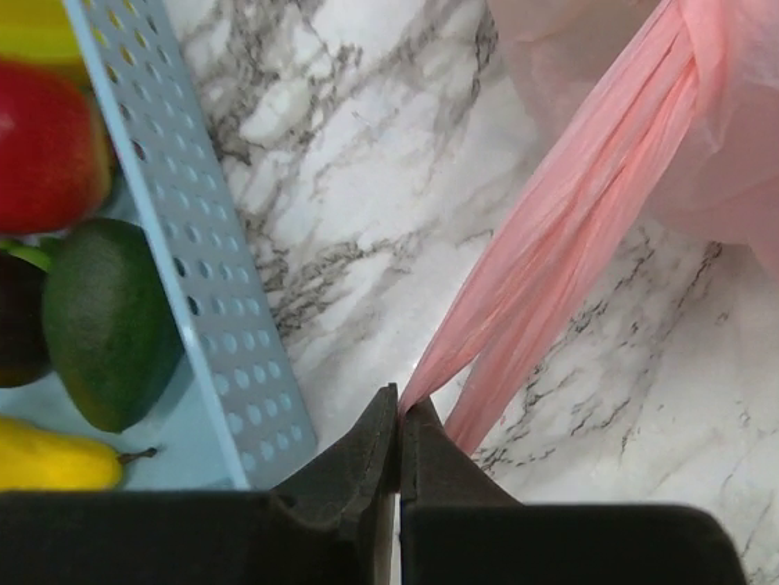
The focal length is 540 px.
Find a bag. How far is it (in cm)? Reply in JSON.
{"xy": [717, 70], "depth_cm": 12.3}
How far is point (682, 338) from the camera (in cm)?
23.2
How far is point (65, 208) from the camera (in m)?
0.232
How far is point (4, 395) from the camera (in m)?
0.291
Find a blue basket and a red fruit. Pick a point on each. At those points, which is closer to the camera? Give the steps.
Blue basket: at (230, 427), depth ≈ 18.8 cm
Red fruit: at (45, 176), depth ≈ 21.9 cm
Depths: 18.8 < 21.9
Closer: blue basket
